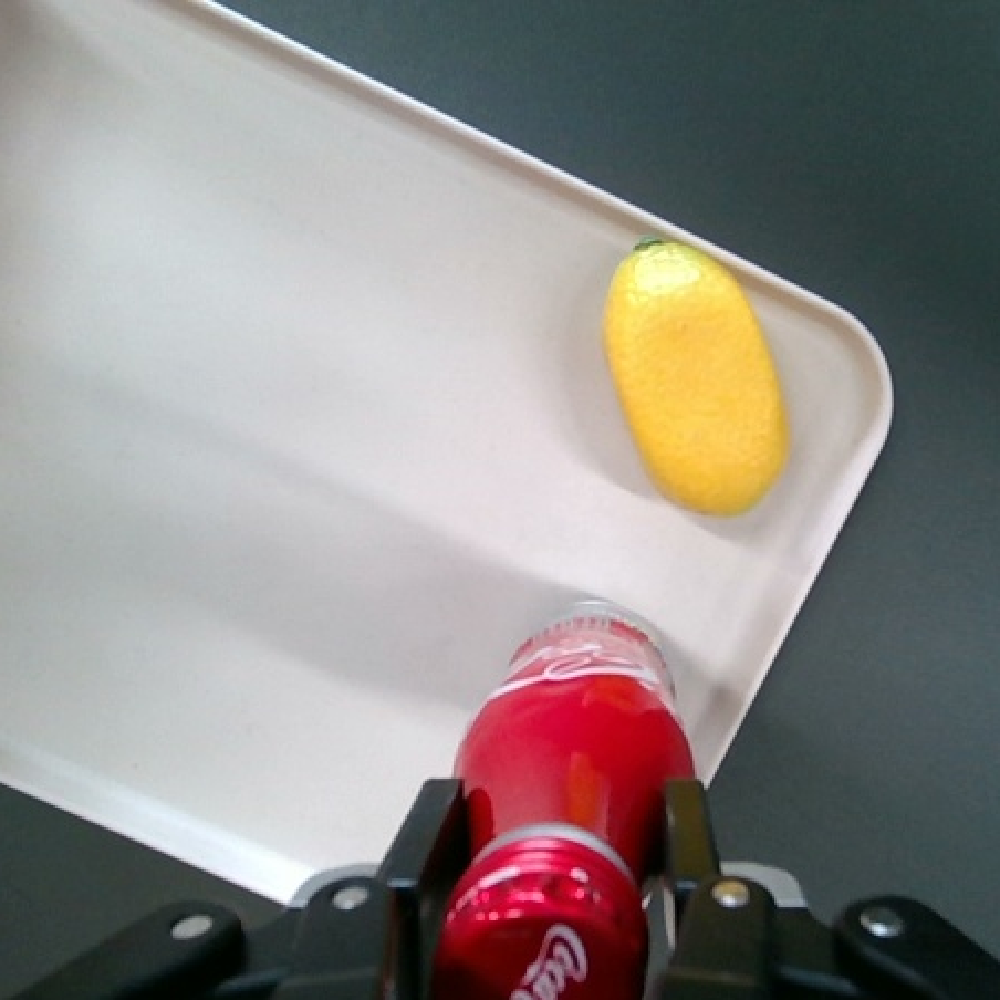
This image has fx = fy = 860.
(1) Suppose a robot must pull the tray near (257, 443), not push it, so it ends up further off-centre in the image. Which side of the tray near (257, 443) should the gripper hold, left or right?
Solution: Left
(2) To make 'the lemon near (686, 348) is ___ the camera than the bottle near (567, 757)' false, which would you put in the blank, closer to or farther from?
Solution: Closer to
(3) To centre the lemon near (686, 348), which direction would be counterproductive to pan, left or right?
Solution: Left
(4) Is the lemon near (686, 348) neither left of the centre nor in the exact middle of the photo?
Solution: Yes
(5) Which fits the blank to make this false, closer to or farther from: 'the bottle near (567, 757) is ___ the camera than the lemon near (686, 348)'?
Solution: Farther from
